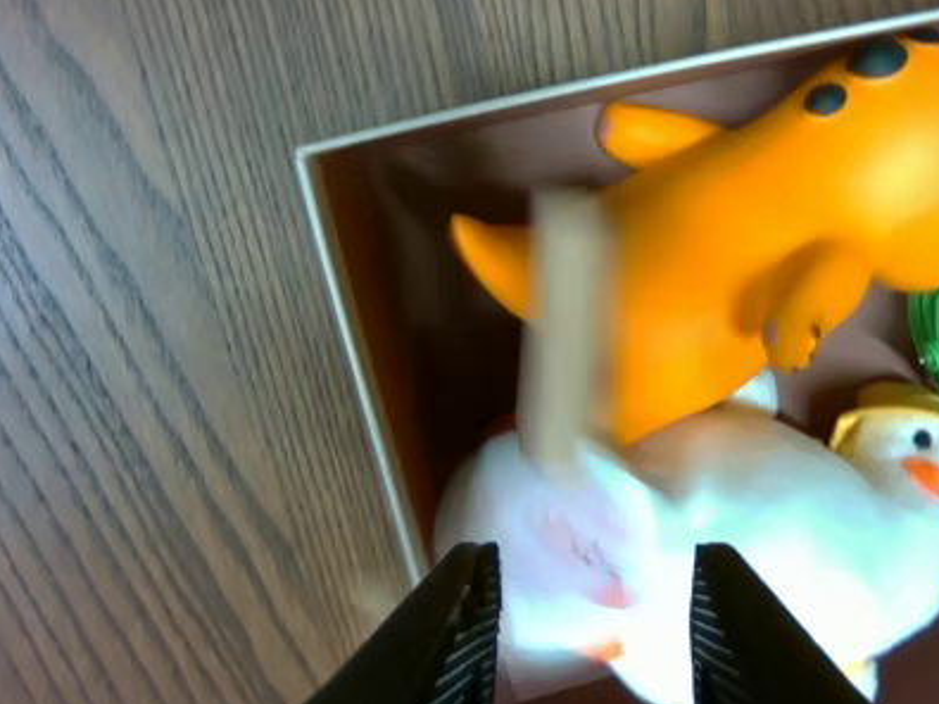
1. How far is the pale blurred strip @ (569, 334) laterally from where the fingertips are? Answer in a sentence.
The lateral offset of the pale blurred strip @ (569, 334) from the gripper fingertips is 3 millimeters left.
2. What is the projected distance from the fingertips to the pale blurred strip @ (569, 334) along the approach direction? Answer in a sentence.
Counting only the direction the gripper points, the pale blurred strip @ (569, 334) is ahead of the jaw tips by 80 millimeters.
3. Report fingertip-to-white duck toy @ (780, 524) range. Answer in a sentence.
The gap between the jaw tips and the white duck toy @ (780, 524) is about 94 millimeters.
